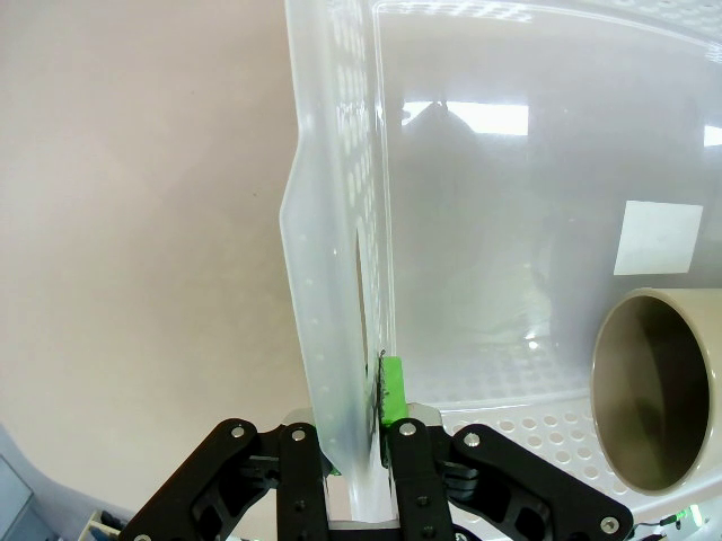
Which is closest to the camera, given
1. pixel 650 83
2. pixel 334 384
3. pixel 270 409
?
pixel 334 384

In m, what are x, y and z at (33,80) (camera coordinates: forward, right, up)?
(0.152, -0.180, 0.108)

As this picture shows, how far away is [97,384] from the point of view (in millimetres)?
246

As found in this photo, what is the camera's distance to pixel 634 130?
14.9cm

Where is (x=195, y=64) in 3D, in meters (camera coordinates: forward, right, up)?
(0.149, -0.071, 0.090)

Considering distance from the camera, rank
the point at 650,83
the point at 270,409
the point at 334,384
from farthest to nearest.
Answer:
the point at 270,409, the point at 650,83, the point at 334,384

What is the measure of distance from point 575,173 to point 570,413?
5.30 inches

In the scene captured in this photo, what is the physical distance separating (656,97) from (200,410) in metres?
0.31

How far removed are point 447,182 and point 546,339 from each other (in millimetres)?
98

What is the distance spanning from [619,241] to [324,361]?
0.16m

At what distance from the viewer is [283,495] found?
84 mm

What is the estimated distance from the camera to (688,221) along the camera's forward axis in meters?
0.17

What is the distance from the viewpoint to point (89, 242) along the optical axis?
19.4 cm

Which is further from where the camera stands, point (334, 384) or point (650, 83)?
point (650, 83)

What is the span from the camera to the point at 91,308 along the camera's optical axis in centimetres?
21.5

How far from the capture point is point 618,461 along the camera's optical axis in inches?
6.17

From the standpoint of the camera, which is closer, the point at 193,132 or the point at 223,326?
the point at 193,132

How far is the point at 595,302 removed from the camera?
185 millimetres

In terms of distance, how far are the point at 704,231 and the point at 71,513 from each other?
730 mm

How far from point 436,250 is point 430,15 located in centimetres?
10.1

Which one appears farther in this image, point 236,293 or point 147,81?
point 236,293

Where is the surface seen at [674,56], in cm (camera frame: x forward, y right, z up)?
(13.2, 14.9, 10.4)

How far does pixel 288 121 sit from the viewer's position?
158 millimetres
